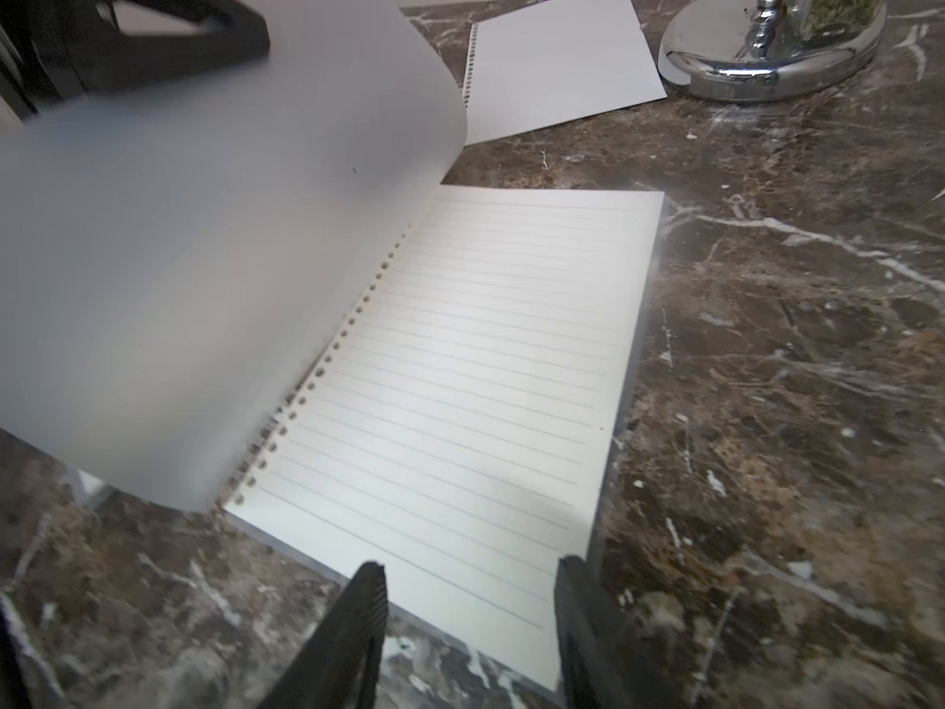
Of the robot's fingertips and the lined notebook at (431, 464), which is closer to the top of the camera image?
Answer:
the lined notebook at (431, 464)
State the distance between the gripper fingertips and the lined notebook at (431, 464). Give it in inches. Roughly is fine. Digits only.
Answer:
4
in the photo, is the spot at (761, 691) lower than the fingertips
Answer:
yes
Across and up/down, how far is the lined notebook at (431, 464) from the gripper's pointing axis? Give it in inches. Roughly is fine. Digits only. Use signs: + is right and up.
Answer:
(-1, -2)
